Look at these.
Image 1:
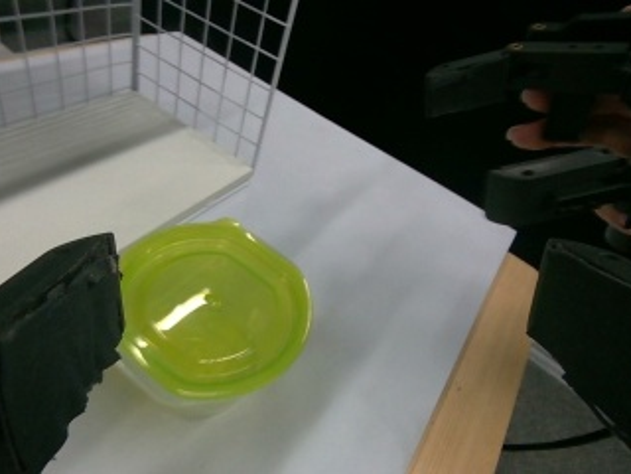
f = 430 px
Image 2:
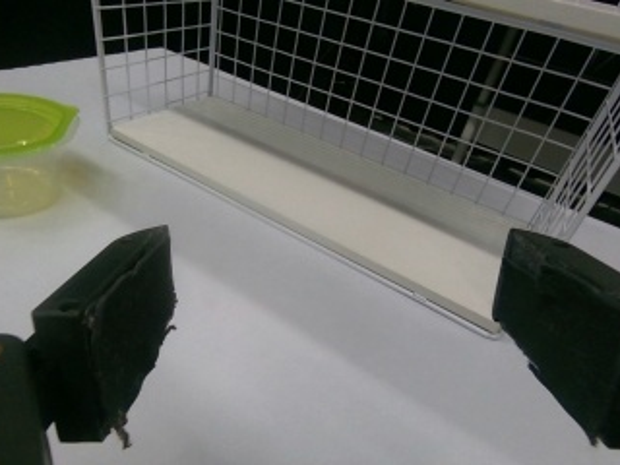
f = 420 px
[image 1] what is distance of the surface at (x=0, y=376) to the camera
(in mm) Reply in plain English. The z-distance from the camera to the surface at (x=0, y=376) is 52 millimeters.
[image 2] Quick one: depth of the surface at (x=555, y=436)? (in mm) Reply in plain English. The distance from the camera to the surface at (x=555, y=436) is 243 millimeters.
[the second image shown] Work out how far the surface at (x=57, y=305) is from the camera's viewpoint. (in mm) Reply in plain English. From where the picture was taken, the surface at (x=57, y=305) is about 65 millimeters away.
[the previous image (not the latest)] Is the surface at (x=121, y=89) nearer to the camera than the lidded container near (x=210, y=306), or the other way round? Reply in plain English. Of the two, the lidded container near (x=210, y=306) and the surface at (x=121, y=89), the one nearest the camera is the lidded container near (x=210, y=306).
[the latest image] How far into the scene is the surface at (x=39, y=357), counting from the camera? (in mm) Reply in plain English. Along the camera's viewing axis, the surface at (x=39, y=357) is 64 millimeters out.
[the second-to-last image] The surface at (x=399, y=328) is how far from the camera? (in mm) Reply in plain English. The surface at (x=399, y=328) lies at roughly 325 millimeters from the camera.
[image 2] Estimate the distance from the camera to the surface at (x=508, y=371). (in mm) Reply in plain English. The surface at (x=508, y=371) has a depth from the camera of 276 millimeters.
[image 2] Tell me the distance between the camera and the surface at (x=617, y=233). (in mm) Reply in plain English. The distance from the camera to the surface at (x=617, y=233) is 454 millimeters.
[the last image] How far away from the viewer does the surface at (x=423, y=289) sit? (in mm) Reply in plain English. In camera coordinates, the surface at (x=423, y=289) has a depth of 307 millimeters.
